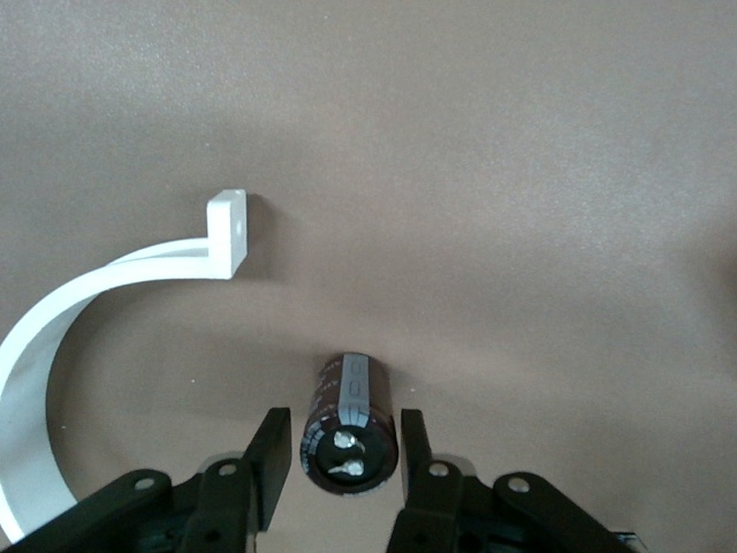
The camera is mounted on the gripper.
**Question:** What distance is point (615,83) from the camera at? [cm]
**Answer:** 15.1

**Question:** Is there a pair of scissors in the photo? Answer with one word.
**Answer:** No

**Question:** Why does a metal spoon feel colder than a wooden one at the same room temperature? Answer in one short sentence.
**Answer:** Metal conducts heat away from your hand faster than wood does.

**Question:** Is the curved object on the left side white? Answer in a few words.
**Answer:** Yes, it is white.

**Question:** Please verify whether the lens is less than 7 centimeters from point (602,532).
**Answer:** Nope.

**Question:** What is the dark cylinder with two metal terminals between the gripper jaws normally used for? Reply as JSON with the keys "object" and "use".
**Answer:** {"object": "capacitor", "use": "storing and releasing electrical charge in a circuit"}

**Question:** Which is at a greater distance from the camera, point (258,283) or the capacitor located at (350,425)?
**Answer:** point (258,283)

